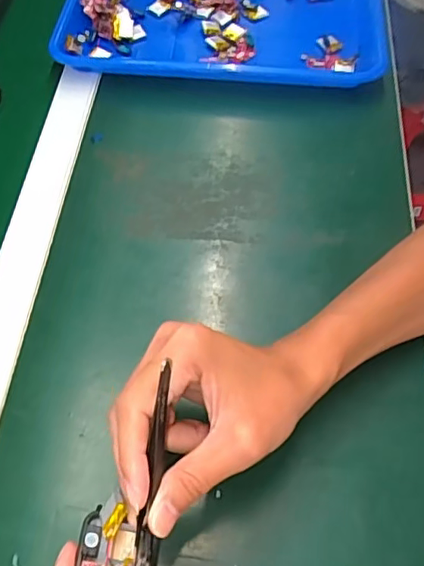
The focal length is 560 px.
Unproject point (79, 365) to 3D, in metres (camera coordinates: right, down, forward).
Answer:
(-0.099, 0.061, 0.405)

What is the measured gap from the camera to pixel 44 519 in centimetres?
34.5

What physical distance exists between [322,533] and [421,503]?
0.226 ft

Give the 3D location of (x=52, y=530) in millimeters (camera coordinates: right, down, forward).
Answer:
(-101, 156, 342)

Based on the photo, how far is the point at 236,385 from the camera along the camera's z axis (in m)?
0.297

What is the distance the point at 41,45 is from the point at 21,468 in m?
0.692

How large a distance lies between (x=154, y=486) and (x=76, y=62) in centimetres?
43.2

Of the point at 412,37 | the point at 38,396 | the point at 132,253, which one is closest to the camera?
the point at 38,396

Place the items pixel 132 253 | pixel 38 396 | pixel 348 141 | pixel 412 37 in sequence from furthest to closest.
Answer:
pixel 412 37, pixel 348 141, pixel 132 253, pixel 38 396

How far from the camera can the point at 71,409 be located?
0.386 metres

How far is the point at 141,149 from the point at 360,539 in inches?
14.40

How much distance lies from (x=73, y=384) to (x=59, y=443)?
0.143 feet

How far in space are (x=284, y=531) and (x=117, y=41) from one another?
496 mm

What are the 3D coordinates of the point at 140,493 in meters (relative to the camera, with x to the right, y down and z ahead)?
(-0.036, 0.105, 0.273)

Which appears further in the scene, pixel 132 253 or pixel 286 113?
pixel 286 113

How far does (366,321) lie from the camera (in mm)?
357

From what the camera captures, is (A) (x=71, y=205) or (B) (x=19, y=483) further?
(A) (x=71, y=205)

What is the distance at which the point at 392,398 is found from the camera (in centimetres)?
39.4

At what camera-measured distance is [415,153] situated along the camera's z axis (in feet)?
4.701

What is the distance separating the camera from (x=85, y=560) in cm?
28.6

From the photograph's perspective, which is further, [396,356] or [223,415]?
[396,356]

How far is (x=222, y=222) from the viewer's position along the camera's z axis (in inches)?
18.70

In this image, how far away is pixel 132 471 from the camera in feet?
0.895
